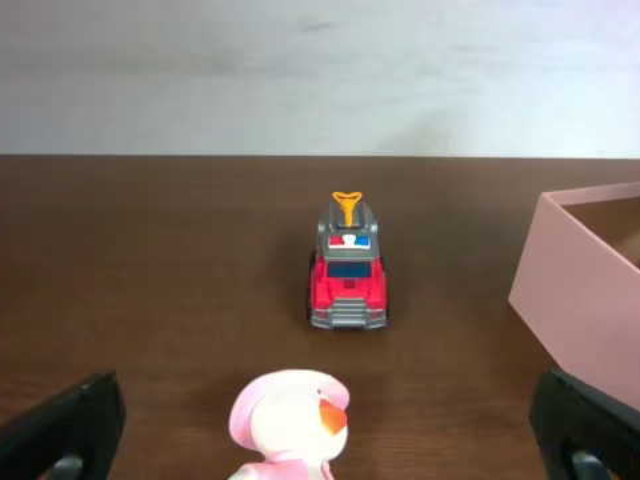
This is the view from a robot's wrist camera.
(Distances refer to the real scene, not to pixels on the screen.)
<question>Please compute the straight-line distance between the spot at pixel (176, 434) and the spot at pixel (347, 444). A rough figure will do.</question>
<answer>0.11 metres</answer>
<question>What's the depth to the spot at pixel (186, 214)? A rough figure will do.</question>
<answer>0.50 metres</answer>
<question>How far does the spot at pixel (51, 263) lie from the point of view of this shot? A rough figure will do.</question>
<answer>0.43 metres</answer>
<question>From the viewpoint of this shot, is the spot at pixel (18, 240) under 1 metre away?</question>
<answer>Yes</answer>
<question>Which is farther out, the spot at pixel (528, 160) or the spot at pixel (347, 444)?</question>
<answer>The spot at pixel (528, 160)</answer>
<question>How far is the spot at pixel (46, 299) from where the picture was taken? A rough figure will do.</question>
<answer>0.38 metres</answer>
